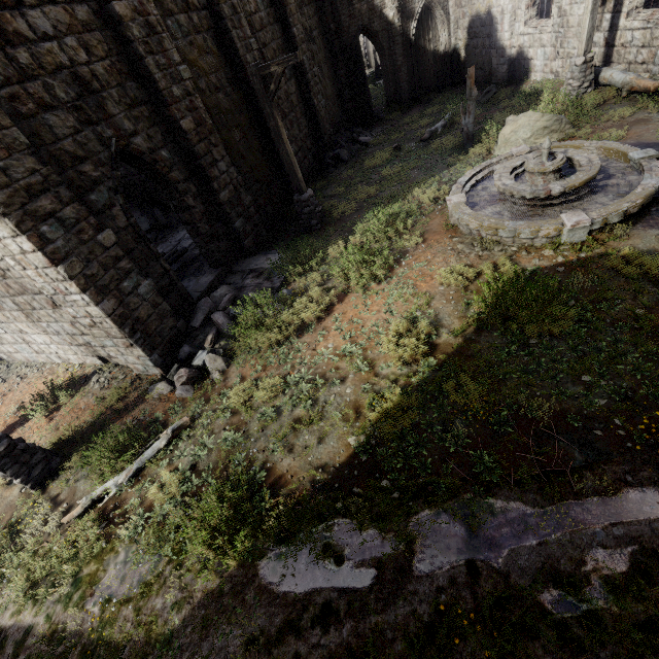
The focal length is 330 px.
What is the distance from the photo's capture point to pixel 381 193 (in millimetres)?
11977

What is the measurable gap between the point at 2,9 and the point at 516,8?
1962 cm

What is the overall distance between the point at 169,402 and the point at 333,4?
21612 millimetres

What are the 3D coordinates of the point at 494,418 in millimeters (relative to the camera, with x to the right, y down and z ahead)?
(2398, 1292, 4781)

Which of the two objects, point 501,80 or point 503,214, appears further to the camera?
point 501,80

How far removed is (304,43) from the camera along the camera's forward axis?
14867 mm

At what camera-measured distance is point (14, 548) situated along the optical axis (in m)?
6.13

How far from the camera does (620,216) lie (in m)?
6.31

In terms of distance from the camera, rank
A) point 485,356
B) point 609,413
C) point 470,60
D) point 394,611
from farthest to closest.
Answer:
point 470,60 → point 485,356 → point 609,413 → point 394,611

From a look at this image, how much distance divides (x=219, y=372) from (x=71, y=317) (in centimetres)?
415

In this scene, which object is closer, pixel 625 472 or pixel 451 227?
pixel 625 472

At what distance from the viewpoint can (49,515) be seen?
248 inches

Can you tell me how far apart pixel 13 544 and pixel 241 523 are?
15.9ft

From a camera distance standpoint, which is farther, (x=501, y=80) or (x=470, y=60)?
(x=470, y=60)

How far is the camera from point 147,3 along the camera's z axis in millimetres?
7820

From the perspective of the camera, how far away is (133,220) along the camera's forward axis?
25.9 ft

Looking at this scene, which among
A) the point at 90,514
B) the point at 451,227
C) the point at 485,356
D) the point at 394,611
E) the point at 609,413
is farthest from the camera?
the point at 451,227

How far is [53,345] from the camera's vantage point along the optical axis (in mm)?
10094

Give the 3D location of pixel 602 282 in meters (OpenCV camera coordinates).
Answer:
(4.61, -0.79, 5.56)

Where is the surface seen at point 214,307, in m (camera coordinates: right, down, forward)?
(-3.23, -0.62, 9.27)

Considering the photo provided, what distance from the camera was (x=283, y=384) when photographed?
6.71 meters

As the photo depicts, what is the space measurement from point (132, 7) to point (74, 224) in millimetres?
5390

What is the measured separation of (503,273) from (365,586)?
585 cm
